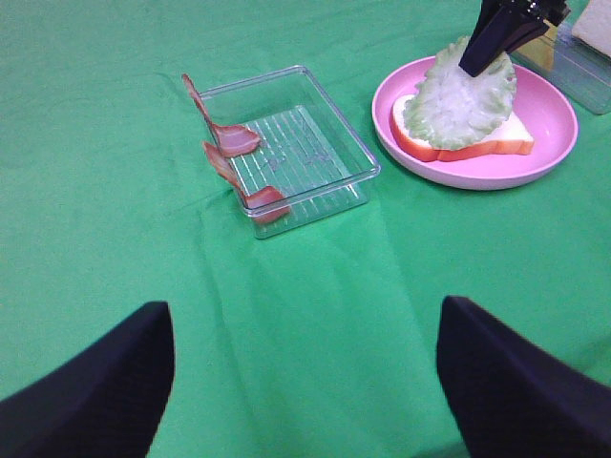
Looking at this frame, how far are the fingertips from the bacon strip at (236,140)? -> 17.0 in.
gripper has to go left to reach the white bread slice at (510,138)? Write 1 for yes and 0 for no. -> 0
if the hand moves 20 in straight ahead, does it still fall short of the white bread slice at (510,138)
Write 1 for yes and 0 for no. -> 0
